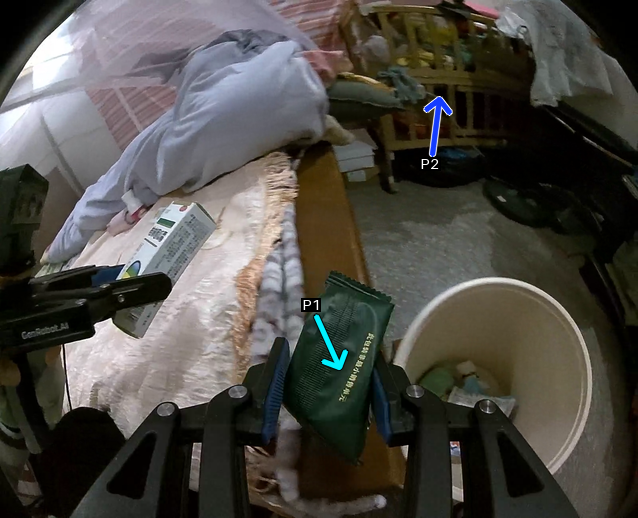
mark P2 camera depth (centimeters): 66
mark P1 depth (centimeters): 9
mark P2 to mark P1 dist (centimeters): 101
